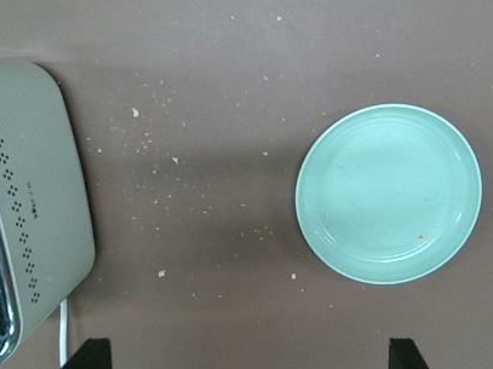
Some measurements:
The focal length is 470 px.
please estimate depth for the plate at (x=389, y=183)
Report lengths in m.
0.514 m.
Find the true width of the plate at (x=389, y=183). Report lengths in m.
0.199 m.
